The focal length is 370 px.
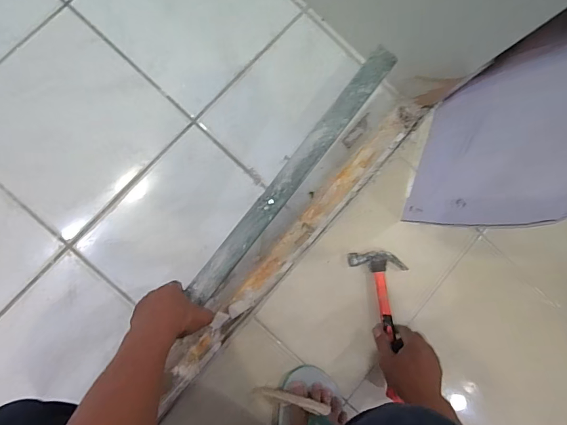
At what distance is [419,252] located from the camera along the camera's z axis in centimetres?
67.5

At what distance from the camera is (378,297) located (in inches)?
25.44

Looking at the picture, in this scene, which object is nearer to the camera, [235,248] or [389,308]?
[235,248]

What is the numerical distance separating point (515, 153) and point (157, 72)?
23.38 inches

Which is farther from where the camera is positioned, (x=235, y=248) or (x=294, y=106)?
(x=294, y=106)

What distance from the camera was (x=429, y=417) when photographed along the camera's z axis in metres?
0.257

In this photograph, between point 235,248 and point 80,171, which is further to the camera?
point 80,171

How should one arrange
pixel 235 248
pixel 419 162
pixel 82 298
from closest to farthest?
pixel 235 248 → pixel 82 298 → pixel 419 162

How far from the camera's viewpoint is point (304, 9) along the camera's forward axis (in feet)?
2.315

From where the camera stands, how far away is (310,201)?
679mm

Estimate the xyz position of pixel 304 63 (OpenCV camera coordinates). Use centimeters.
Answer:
(4.0, -27.8, 69.5)

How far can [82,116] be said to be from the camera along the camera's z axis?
25.11 inches

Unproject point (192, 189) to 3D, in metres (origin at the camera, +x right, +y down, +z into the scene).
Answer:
(-0.163, -0.041, 0.665)

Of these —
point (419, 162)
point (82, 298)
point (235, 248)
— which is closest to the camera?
point (235, 248)

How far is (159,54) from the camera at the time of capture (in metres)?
0.670

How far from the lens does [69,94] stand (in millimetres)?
634

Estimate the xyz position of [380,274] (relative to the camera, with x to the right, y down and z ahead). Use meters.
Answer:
(0.170, 0.108, 0.649)

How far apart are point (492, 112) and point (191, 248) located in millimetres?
534

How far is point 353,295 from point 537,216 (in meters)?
0.313

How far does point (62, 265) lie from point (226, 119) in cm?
37.6

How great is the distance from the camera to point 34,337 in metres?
0.603

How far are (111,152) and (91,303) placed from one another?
0.850 feet

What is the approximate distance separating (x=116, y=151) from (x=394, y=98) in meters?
0.519
